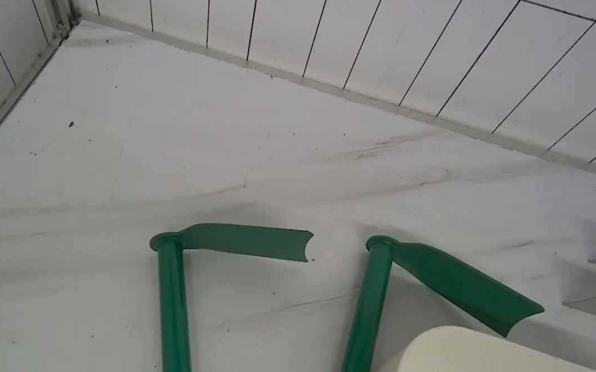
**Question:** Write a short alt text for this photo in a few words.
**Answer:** Two green tools with flat blades

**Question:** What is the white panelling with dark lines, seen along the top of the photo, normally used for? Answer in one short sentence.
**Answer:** It is normally used to form or cover a wall.

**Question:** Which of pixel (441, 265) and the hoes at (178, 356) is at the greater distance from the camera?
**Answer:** I think pixel (441, 265).

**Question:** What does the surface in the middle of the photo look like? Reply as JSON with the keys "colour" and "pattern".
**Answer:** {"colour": "white", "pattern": "grey marble-like veins"}

